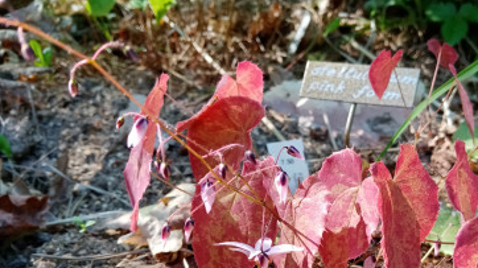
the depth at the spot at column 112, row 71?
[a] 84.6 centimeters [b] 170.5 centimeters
a
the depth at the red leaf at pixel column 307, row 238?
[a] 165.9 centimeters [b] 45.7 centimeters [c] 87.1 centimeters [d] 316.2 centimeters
b
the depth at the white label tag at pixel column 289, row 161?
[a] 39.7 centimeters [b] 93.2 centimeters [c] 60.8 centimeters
c
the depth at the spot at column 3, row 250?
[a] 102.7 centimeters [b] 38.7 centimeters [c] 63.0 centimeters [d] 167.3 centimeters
c
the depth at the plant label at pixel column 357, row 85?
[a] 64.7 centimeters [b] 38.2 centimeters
a
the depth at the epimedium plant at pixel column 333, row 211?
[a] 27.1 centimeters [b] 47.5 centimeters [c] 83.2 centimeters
b
